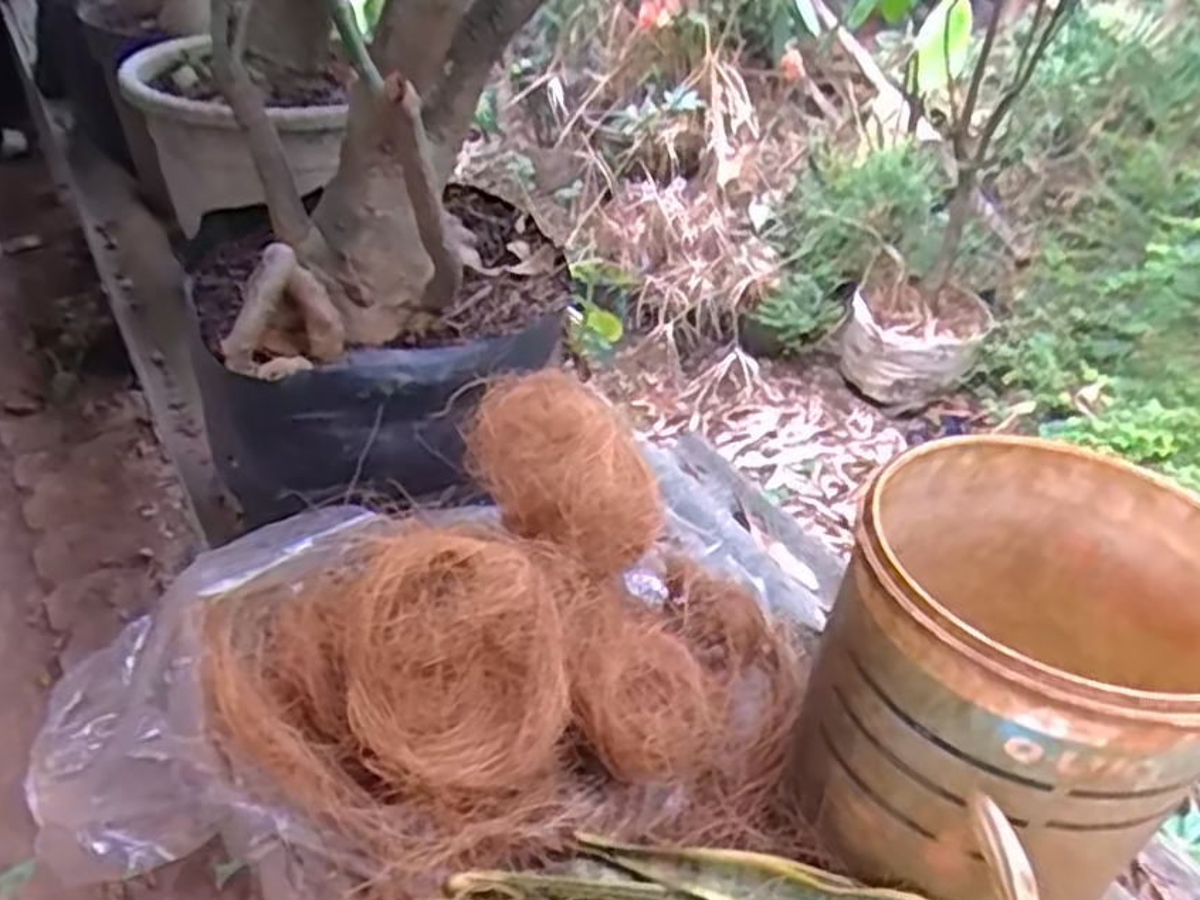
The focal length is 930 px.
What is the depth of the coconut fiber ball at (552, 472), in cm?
56.3
